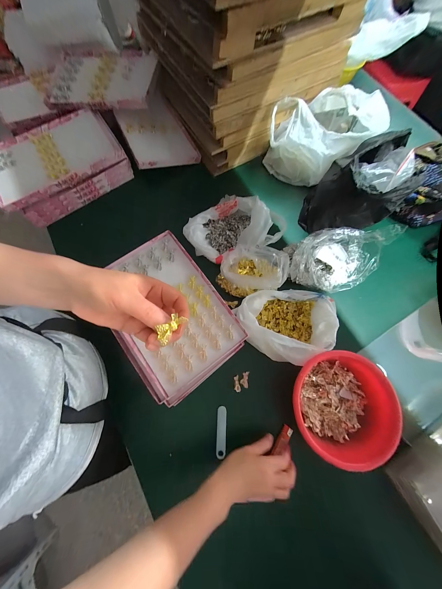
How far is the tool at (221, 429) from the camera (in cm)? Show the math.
Edge pixels: (222, 405), (220, 460)
True size across the line of sight ≈ 10.8 cm
Apparent size = √((222 − 220)² + (460 − 405)²) = 55 px
Focal length ≈ 200 px
Depth = focal length × true size / apparent size = 200 × 10.8 / 55 = 39.3 cm
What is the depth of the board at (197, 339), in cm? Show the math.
Edge pixels: (125, 254), (208, 378)
True size across the line of sight ≈ 30.2 cm
Apparent size = √((208 − 125)² + (378 − 254)²) = 149 px
Depth = focal length × true size / apparent size = 200 × 30.2 / 149 = 40.5 cm
